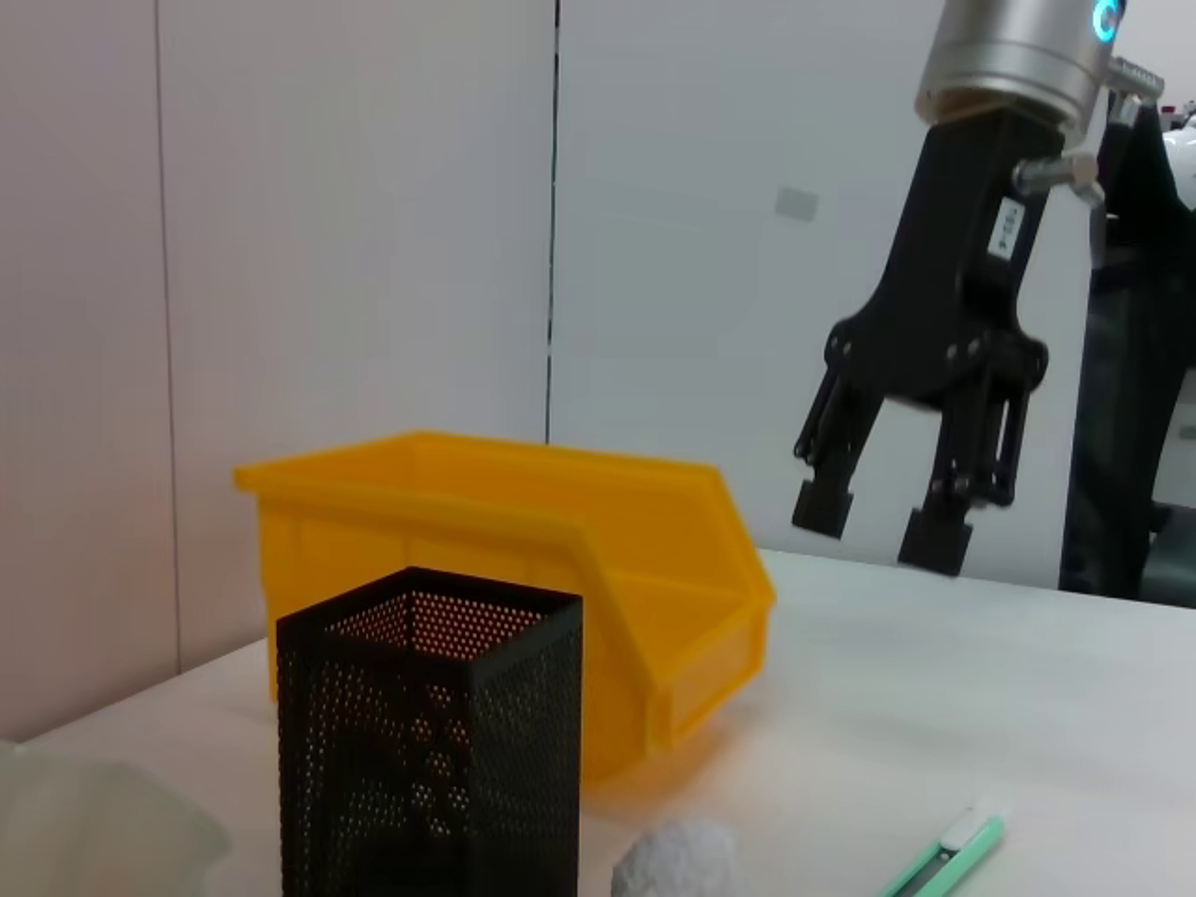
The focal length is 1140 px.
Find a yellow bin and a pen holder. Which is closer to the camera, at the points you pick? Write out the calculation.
Yellow bin: at (632, 533), depth ≈ 56.4 cm
Pen holder: at (430, 686), depth ≈ 32.0 cm
Compare the depths: 32.0 < 56.4
Answer: pen holder
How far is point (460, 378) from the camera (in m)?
0.811
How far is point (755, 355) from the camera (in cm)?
86.0
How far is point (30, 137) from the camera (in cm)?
49.2
